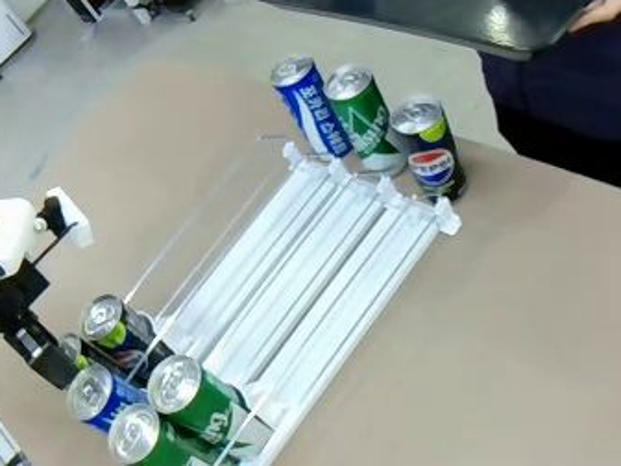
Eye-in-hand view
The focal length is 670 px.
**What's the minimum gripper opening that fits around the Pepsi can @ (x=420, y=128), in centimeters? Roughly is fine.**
5

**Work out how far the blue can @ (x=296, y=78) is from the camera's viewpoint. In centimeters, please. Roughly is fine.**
68

